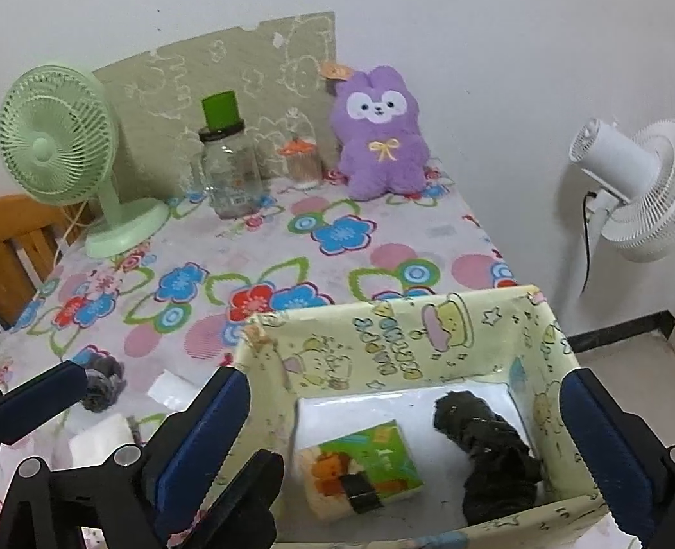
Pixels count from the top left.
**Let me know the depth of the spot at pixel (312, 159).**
0.609 meters

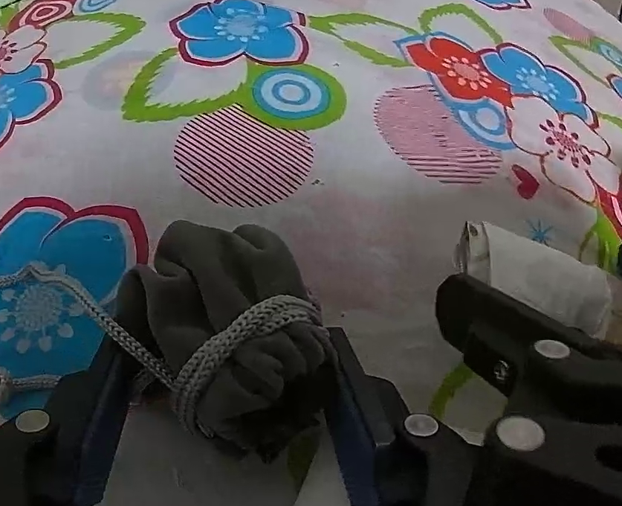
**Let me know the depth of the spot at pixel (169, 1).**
0.238 meters

